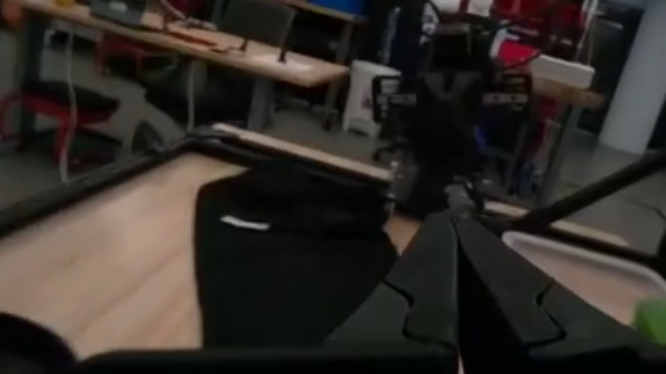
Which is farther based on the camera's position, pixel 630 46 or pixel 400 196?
pixel 630 46

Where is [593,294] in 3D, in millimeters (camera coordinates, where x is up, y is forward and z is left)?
(-139, 645, -333)

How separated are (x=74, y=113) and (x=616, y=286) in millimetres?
2725

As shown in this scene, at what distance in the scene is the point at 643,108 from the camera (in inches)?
170.71

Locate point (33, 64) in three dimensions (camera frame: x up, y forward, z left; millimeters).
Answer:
(644, 2937, 1546)

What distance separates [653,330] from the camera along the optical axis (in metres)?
0.267

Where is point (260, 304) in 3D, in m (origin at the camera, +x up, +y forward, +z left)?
(-0.102, 0.482, 0.061)

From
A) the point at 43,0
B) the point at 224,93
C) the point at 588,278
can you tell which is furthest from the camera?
the point at 224,93

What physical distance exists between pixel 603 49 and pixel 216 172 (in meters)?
4.599

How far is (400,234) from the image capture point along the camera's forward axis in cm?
69.6

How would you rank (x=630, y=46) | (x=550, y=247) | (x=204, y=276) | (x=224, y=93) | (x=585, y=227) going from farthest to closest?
(x=630, y=46) → (x=224, y=93) → (x=585, y=227) → (x=550, y=247) → (x=204, y=276)

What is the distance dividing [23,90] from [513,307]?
10.555 ft

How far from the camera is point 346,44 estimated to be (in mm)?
3975

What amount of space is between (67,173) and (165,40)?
0.939m

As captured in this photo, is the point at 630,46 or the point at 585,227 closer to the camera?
the point at 585,227

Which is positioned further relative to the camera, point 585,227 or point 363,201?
point 585,227

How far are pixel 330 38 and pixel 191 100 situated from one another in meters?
1.545

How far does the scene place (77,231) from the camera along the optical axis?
1.780 ft

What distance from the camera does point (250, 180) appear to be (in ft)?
2.264

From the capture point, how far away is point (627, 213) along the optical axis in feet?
11.945

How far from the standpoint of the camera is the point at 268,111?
2.809 metres

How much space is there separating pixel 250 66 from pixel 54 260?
6.145 feet

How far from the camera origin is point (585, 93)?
2.431 meters
